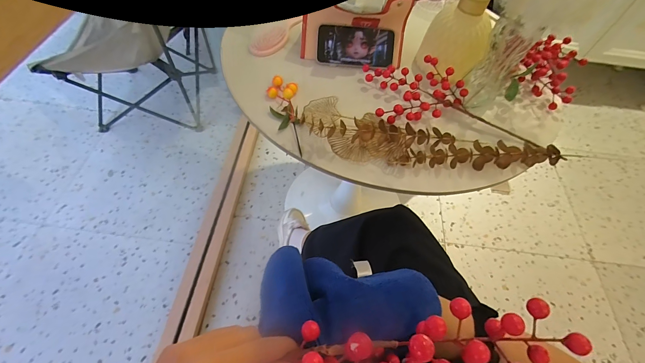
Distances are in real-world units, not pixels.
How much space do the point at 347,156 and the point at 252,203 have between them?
809mm

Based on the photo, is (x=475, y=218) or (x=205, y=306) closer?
(x=205, y=306)

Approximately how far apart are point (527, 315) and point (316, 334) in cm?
119.0

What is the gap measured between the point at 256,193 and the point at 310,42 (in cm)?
75.8

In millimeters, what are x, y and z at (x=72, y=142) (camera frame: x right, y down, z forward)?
(-1136, -180, 1362)

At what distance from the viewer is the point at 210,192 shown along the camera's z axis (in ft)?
4.027

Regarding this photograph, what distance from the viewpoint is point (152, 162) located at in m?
1.282

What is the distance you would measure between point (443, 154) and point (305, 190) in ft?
2.532

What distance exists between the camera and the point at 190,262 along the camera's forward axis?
1.018 m

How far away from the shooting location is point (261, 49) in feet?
1.920

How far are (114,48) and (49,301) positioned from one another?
896mm

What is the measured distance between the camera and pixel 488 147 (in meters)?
0.480

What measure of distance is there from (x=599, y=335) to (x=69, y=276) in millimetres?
1840

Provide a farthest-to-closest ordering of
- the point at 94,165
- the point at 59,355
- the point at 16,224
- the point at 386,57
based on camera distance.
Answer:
1. the point at 94,165
2. the point at 16,224
3. the point at 59,355
4. the point at 386,57

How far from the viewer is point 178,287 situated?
101.2cm

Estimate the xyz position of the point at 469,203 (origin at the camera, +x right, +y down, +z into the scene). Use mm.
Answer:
(610, 93, 1245)

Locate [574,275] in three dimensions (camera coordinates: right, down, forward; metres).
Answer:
(0.947, 0.352, 1.125)

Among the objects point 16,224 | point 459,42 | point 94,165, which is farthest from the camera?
point 94,165

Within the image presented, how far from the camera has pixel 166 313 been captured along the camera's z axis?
37.89 inches

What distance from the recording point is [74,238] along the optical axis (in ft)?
3.535

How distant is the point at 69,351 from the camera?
882 millimetres

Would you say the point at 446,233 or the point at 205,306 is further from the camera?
the point at 446,233
